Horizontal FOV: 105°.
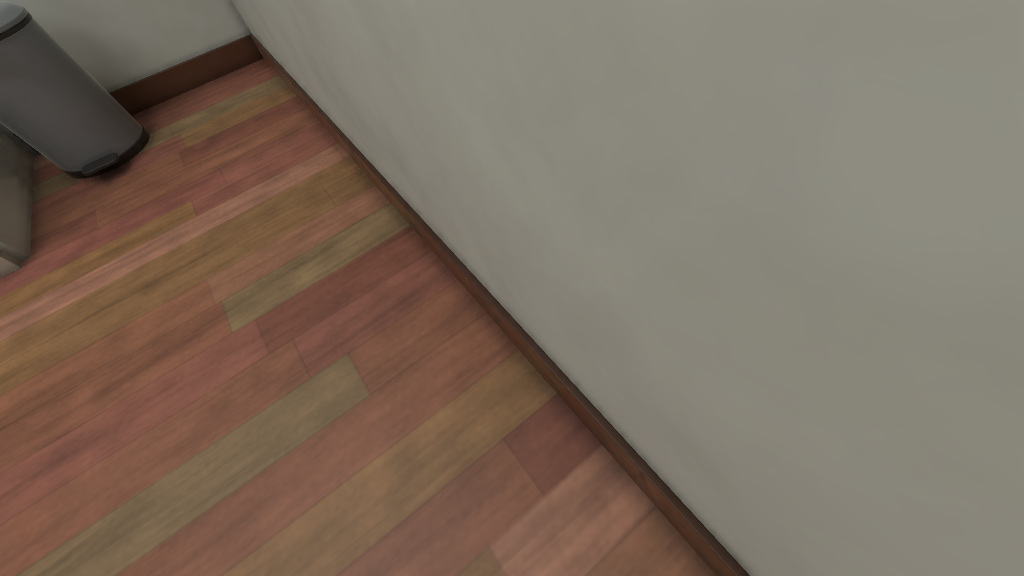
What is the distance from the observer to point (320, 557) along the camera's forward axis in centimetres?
54.6

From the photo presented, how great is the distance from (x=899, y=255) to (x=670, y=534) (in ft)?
1.672

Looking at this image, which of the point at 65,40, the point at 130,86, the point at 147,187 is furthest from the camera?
the point at 130,86

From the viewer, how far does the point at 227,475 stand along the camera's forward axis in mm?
627

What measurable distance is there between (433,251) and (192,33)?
131.5cm

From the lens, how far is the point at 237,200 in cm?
102.3

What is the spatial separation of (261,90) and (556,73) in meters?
1.542

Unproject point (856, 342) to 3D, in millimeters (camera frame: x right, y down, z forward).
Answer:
(135, 21, 155)

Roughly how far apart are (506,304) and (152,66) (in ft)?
5.245

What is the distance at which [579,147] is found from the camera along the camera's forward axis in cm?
22.9

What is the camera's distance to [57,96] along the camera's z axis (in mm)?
1037

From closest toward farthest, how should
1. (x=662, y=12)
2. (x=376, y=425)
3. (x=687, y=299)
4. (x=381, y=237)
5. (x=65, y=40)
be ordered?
(x=662, y=12) → (x=687, y=299) → (x=376, y=425) → (x=381, y=237) → (x=65, y=40)

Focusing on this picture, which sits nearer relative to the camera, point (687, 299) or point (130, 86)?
point (687, 299)

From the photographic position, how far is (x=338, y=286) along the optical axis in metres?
0.816

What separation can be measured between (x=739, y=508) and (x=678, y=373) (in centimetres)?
15.4

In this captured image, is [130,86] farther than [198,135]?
Yes

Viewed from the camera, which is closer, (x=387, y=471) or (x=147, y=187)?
(x=387, y=471)

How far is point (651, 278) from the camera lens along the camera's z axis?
246 millimetres

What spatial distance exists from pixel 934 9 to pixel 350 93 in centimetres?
71.7

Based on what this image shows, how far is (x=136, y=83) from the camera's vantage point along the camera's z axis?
1.329 meters

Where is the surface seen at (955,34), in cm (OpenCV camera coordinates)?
(10.0, -5.7, 9.0)

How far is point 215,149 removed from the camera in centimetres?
117.6

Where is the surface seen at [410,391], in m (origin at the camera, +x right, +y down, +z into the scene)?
(-0.170, 0.173, 0.666)
